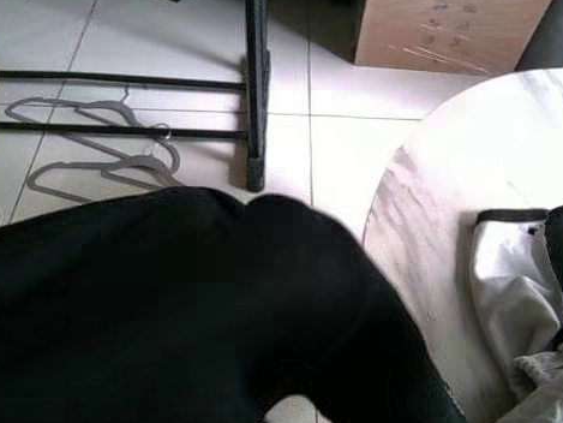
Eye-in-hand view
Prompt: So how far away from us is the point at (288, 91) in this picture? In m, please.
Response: 1.044 m

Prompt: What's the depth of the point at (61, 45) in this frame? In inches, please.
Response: 42.1 in

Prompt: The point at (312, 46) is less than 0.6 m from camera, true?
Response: no

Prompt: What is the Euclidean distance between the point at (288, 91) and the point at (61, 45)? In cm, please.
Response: 50.1 cm

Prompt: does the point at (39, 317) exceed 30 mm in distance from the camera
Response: yes

